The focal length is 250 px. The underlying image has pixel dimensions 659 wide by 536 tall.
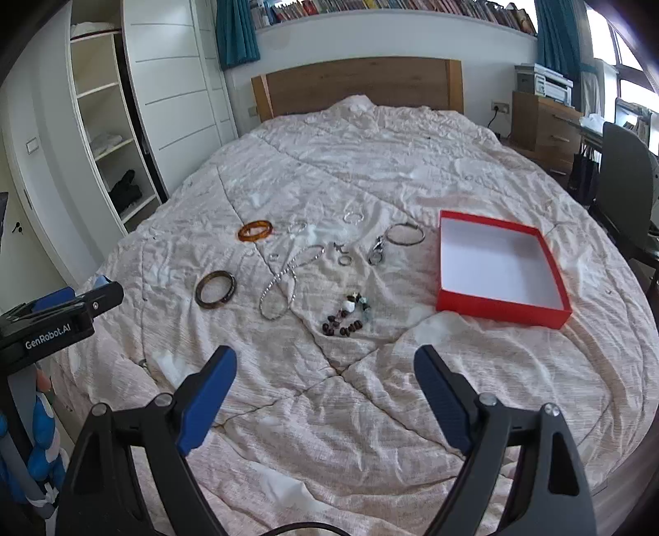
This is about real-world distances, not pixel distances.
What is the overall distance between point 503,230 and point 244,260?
1.565ft

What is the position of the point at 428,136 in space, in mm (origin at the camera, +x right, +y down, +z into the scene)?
(463, -636, 944)

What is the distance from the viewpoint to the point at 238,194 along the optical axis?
69.6 centimetres

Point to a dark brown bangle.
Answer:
[216,289]

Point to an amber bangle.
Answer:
(255, 230)

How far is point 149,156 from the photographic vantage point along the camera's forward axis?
1027 millimetres

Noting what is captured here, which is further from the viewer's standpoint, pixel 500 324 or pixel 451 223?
pixel 451 223

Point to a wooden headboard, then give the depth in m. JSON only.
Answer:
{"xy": [358, 85], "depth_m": 1.411}

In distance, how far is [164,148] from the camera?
1081 mm

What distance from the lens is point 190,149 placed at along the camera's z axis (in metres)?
1.290

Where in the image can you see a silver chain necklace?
[284, 285]

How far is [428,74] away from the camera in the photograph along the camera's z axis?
1.233 metres

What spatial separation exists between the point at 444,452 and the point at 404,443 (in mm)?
41

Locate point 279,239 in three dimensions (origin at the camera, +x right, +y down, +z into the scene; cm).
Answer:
(-8.9, -7.3, 47.4)

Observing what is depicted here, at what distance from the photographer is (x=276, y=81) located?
1.468m

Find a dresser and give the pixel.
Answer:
(543, 124)

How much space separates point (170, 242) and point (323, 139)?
83.2 cm

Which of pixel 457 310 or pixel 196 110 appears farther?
pixel 196 110

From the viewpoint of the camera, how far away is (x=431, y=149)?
820 millimetres

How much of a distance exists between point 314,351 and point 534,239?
1.425 feet

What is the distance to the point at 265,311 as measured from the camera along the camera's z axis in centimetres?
35.6

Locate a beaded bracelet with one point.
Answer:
(344, 313)

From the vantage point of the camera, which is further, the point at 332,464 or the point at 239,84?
the point at 239,84
